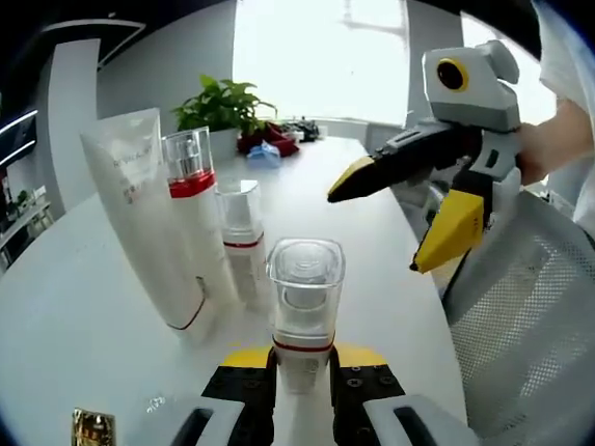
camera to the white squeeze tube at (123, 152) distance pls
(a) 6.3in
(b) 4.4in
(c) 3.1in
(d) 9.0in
c
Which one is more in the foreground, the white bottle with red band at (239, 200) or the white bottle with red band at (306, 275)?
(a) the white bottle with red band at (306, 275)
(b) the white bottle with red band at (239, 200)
a
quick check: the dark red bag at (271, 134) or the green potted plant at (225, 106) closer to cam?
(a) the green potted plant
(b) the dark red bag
a
